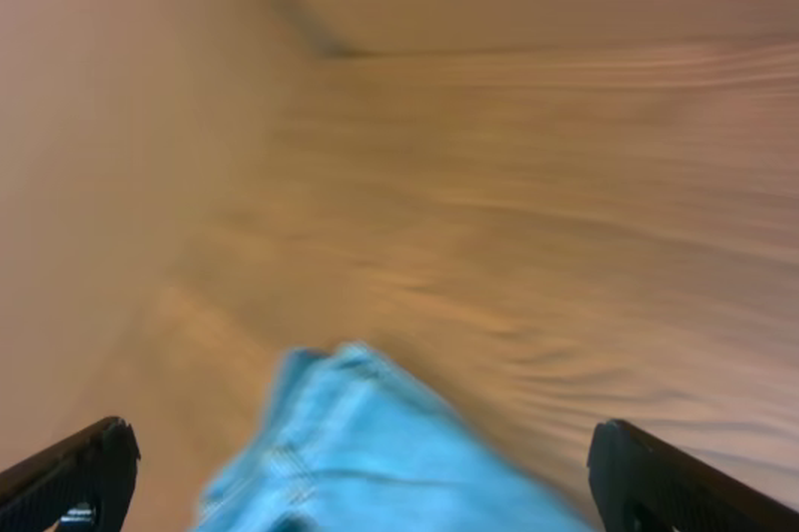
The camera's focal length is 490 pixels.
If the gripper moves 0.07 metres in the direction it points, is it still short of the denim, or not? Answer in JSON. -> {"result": true}
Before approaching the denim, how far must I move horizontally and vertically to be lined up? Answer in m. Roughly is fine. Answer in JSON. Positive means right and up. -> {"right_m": 0.00, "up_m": -0.16}
